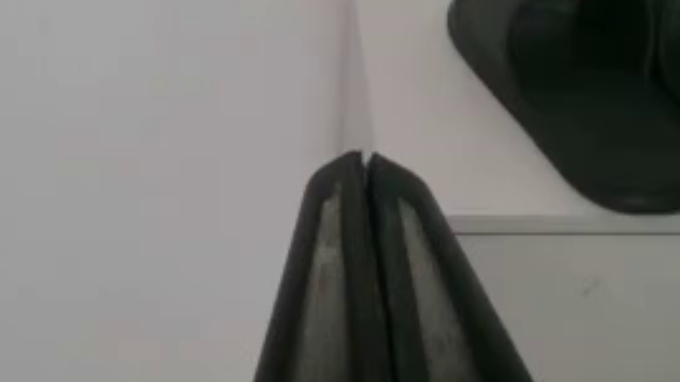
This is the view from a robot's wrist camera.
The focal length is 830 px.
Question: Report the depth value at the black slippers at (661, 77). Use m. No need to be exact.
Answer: 0.35 m or so.

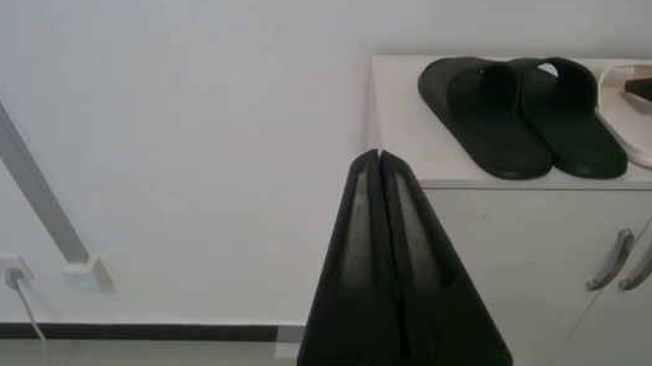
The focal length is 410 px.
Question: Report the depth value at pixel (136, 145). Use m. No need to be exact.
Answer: 0.55 m or so.

